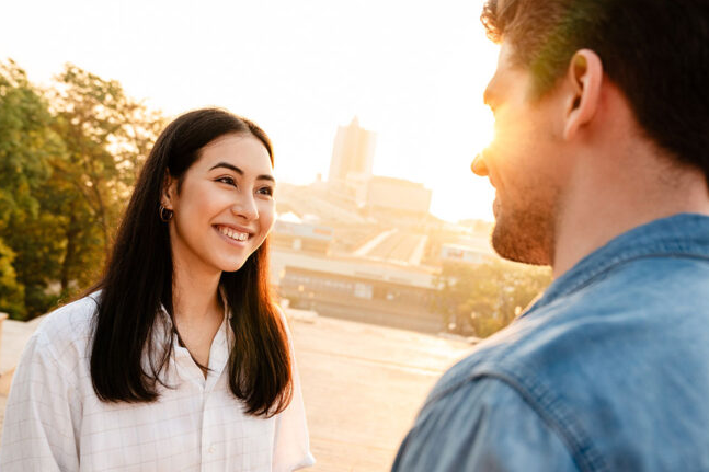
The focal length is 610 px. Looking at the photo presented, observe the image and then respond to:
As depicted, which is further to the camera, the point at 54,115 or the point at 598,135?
the point at 54,115

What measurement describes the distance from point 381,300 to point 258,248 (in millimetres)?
49082

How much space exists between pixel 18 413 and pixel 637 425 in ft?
5.22

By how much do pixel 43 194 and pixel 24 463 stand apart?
19.3 meters

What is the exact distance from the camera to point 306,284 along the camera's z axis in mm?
50405

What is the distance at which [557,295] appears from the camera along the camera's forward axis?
2.93 ft

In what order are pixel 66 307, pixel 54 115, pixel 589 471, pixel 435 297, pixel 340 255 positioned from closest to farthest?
pixel 589 471, pixel 66 307, pixel 54 115, pixel 435 297, pixel 340 255

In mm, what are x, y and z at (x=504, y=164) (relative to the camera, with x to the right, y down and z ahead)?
(256, -121, 1036)

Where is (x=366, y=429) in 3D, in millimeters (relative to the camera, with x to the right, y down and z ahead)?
(186, 3012, 9361)

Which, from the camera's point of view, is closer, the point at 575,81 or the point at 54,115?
the point at 575,81

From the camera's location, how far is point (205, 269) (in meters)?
2.14

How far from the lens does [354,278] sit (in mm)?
51708

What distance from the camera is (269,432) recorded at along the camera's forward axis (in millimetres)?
2072

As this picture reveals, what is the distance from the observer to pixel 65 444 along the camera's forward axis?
1675mm

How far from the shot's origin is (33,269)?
65.0 ft

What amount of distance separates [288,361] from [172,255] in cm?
58

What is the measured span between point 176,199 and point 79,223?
785 inches

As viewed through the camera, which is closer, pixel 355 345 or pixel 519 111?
pixel 519 111

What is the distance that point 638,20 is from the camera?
2.85 feet

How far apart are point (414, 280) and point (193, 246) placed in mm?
49757

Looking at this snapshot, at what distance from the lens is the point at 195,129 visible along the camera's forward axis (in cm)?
208

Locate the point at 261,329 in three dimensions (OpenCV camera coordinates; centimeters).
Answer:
(-35, 35, 224)

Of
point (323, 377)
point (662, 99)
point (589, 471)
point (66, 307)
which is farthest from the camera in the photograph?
point (323, 377)
